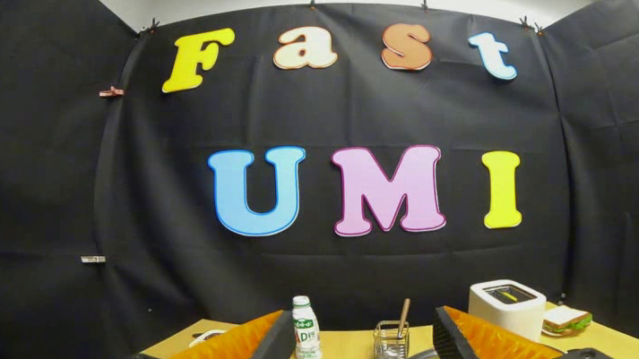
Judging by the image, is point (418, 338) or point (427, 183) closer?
point (418, 338)

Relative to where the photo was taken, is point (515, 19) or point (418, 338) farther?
point (515, 19)

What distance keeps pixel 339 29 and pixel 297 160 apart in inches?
24.11

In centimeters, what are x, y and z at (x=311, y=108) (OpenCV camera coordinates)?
(-3.2, -27.0, 94.0)

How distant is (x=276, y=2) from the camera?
1038mm

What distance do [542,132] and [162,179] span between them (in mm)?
1433

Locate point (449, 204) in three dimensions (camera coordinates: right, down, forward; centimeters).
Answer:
(42.1, 9.3, 86.2)

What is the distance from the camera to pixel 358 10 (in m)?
0.989

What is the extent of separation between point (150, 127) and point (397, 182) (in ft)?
3.024

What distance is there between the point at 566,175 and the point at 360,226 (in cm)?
86.7

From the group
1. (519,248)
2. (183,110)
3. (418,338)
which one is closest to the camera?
(418,338)

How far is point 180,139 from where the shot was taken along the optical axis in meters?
0.928

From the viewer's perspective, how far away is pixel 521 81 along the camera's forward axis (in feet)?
2.974

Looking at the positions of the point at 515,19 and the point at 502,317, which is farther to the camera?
the point at 515,19

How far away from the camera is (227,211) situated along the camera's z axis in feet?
2.933

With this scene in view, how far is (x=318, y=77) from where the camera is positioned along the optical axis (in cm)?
95.7

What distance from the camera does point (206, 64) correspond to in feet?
3.191

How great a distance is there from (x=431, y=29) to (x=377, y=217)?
0.886m

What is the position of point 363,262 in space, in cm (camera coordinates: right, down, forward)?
(13.3, 29.9, 86.2)

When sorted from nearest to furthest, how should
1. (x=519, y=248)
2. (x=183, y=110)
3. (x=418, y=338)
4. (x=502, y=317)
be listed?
1. (x=502, y=317)
2. (x=418, y=338)
3. (x=519, y=248)
4. (x=183, y=110)

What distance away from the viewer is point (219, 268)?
866mm

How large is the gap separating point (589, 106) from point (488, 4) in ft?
2.792

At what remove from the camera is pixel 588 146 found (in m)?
0.708
